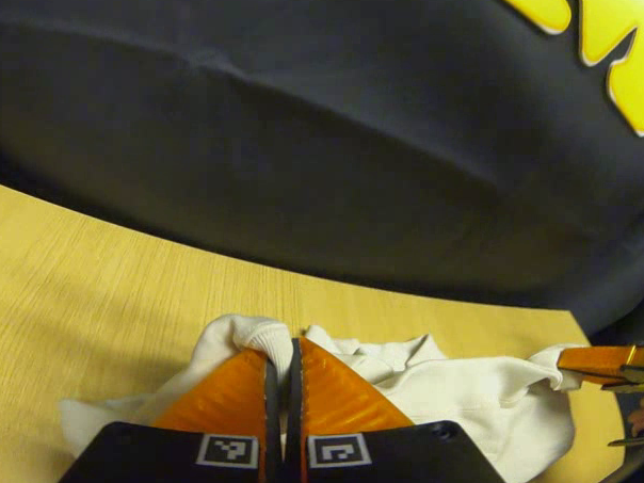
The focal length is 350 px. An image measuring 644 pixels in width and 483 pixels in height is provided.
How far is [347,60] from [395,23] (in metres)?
0.048

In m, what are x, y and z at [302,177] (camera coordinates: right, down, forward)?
(-0.016, -0.058, 0.269)

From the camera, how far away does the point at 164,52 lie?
179 millimetres

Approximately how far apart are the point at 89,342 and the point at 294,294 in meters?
0.175

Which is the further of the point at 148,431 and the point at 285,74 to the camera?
the point at 285,74

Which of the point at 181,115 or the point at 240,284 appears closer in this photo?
the point at 181,115

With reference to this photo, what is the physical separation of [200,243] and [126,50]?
0.200 metres

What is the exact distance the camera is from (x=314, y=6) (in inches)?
6.86

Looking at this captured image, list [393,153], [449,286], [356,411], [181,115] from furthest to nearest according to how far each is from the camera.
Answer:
[449,286], [393,153], [181,115], [356,411]

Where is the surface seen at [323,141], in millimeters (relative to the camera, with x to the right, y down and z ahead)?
(2, -86, 248)

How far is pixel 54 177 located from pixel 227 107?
0.583 ft

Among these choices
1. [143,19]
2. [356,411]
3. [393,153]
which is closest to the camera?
[356,411]

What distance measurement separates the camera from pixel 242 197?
0.275 m

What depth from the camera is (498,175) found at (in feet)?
0.968

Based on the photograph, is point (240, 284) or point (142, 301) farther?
point (240, 284)

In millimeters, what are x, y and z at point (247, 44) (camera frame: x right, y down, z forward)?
(-47, -148, 187)

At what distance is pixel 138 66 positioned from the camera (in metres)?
0.182

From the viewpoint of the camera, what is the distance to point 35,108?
0.181 meters

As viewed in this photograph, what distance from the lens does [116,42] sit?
0.164 m

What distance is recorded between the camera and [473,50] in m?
0.206

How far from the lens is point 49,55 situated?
15.5 centimetres

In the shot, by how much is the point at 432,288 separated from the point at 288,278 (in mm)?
199

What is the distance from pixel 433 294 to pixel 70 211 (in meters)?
0.415
